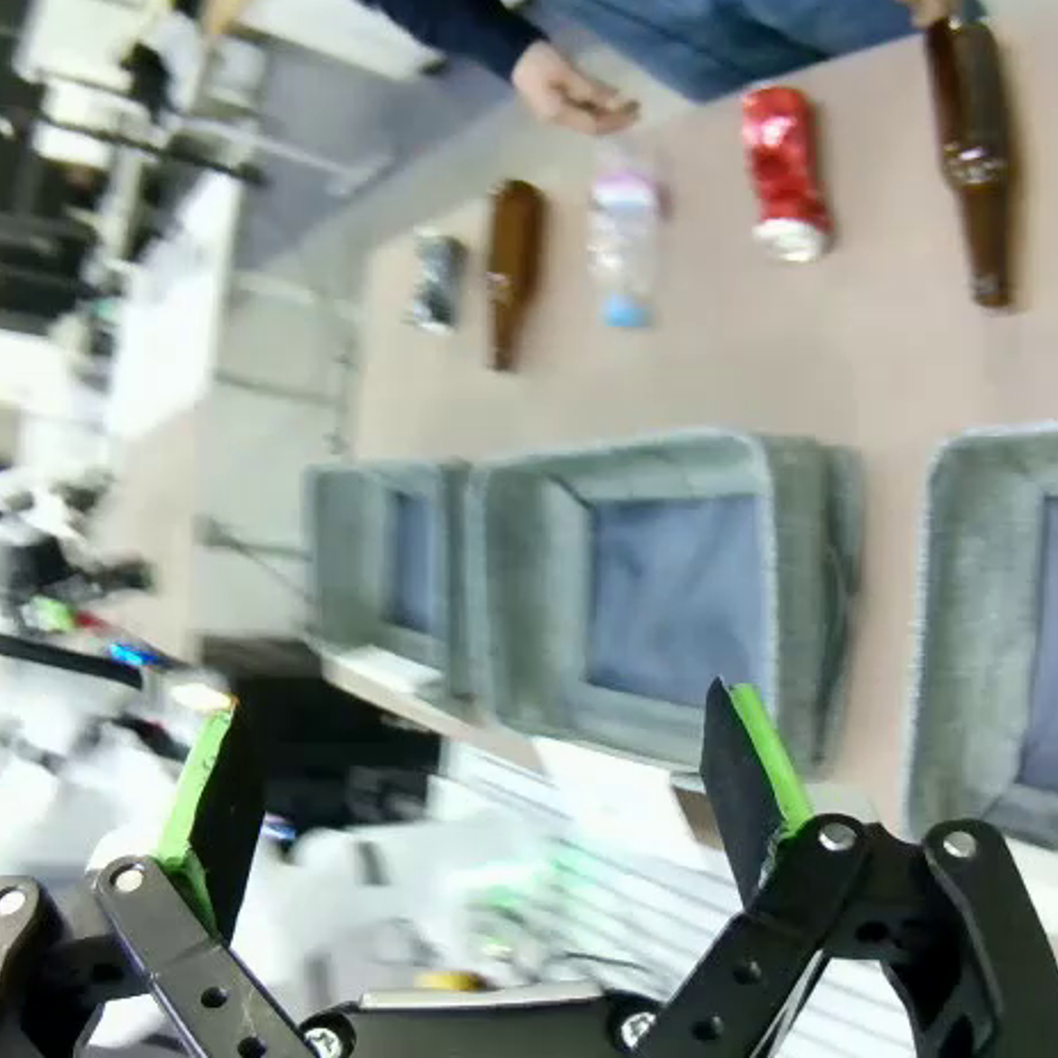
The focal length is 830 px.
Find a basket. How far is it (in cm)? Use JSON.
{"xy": [965, 624], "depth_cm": 38.9}
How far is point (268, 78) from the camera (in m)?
4.302
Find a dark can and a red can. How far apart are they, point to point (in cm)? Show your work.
Dark can: pixel (433, 282), depth ≈ 91.6 cm
Red can: pixel (782, 172), depth ≈ 51.9 cm
Gap in the image plane ≈ 25.6 cm
Depth gap = 91.6 − 51.9 = 39.7 cm
Straight-line distance = √(gap in the image plane² + depth gap²) = √(25.6² + 39.7²) = 47.2 cm
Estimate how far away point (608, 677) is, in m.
0.676
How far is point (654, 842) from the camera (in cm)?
56.9
